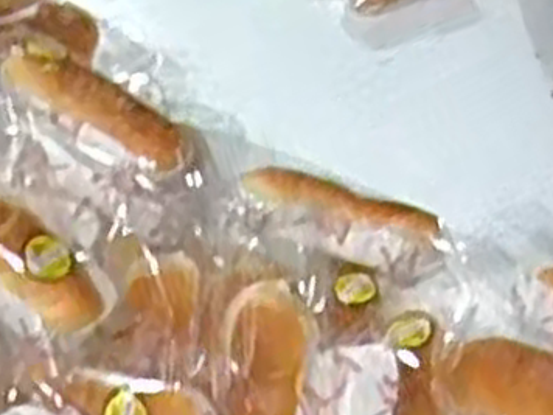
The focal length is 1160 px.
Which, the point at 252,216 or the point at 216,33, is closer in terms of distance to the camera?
the point at 252,216

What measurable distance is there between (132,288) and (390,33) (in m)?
0.462

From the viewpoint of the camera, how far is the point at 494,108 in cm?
101.3

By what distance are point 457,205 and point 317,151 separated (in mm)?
140

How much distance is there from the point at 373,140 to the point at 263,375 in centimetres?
40.0

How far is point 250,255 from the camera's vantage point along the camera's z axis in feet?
2.501

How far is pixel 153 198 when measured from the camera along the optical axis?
0.788 m

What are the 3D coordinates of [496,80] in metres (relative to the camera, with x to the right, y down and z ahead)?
(0.196, -0.114, 1.029)

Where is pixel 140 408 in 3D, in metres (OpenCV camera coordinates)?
(-0.076, 0.112, 0.654)

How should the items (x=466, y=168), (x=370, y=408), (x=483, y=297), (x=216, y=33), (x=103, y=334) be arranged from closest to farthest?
(x=370, y=408) → (x=103, y=334) → (x=483, y=297) → (x=466, y=168) → (x=216, y=33)

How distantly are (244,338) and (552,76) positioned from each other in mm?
490

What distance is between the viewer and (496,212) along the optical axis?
0.943 metres

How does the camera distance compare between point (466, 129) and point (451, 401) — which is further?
point (466, 129)

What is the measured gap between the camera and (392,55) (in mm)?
1080

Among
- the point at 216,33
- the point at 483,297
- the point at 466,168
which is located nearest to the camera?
the point at 483,297

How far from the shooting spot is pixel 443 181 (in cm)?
99.3

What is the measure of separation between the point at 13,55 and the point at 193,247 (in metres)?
0.192

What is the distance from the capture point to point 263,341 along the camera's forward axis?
2.252 ft

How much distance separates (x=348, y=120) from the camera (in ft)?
3.440

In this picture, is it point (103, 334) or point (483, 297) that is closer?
point (103, 334)

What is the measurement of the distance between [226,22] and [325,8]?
100mm

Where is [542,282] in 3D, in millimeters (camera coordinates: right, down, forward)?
(179, 50, 785)

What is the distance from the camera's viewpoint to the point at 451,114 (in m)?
1.021
